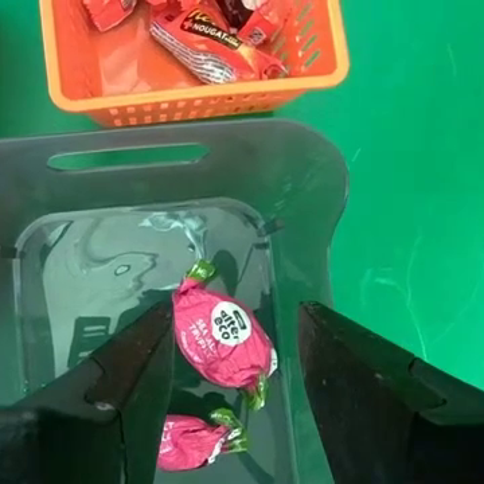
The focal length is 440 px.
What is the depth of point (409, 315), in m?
0.217
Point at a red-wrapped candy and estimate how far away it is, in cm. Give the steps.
Location: (223, 340)
Opposite edges: (179, 288), (265, 389)
Size in the image = sqrt((265 - 179)^2 + (389 - 288)^2) = 133 px
Real size ≈ 5.7 cm
Depth = focal length * real size / size in the image = 440 * 5.7 / 133 = 18.9 cm
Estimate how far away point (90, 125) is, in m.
0.214
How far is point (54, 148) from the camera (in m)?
0.140
